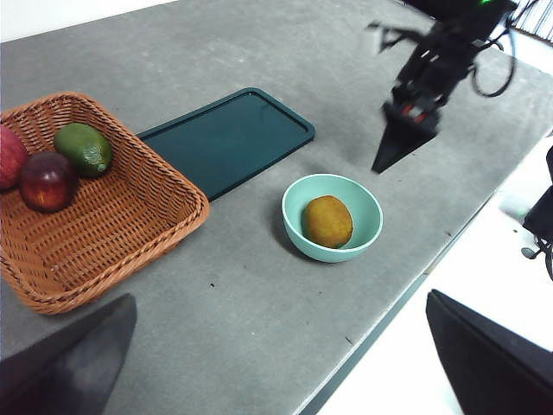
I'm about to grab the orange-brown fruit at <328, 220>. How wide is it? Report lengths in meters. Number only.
0.056
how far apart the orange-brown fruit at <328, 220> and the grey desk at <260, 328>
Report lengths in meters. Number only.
0.146
